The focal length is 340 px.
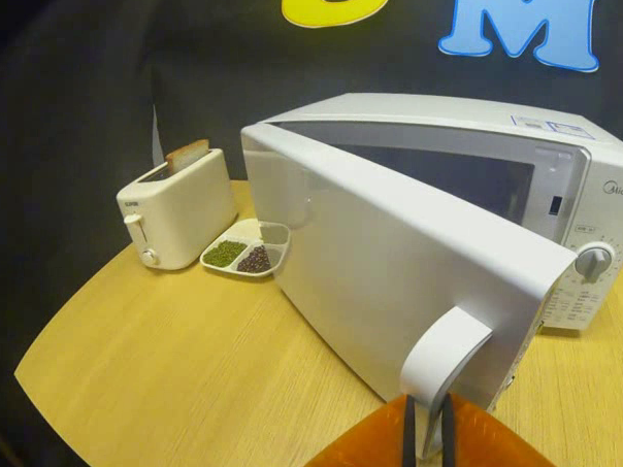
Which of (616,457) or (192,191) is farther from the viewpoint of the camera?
(192,191)

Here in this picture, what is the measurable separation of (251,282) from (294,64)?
1.977ft

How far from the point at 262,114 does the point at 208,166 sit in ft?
1.02

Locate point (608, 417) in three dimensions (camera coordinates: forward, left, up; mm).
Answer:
(187, -276, -212)

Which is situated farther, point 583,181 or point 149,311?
point 149,311

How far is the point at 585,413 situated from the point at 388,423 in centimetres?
28.3

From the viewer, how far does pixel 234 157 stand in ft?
3.12

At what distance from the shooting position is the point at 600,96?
1.469 feet

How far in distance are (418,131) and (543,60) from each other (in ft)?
1.65

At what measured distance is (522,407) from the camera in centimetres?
23.7

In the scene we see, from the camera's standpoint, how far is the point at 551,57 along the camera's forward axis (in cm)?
46.8

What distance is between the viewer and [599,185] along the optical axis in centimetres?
19.8

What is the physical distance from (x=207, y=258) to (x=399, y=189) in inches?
18.83

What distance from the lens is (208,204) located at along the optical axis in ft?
2.10

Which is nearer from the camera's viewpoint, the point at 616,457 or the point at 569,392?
the point at 616,457

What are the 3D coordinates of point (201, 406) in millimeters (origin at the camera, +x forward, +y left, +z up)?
(316, 140, -205)

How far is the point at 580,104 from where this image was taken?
0.48 m

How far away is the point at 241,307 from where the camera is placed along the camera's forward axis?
1.486 feet

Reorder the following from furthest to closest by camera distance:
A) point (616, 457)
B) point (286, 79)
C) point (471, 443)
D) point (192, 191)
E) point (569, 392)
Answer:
point (286, 79)
point (192, 191)
point (569, 392)
point (616, 457)
point (471, 443)

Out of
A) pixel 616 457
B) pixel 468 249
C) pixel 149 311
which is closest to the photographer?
pixel 468 249

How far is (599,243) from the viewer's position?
222 mm

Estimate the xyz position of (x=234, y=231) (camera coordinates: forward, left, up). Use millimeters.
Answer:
(650, 152, 7)

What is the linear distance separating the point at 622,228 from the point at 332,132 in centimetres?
29.3
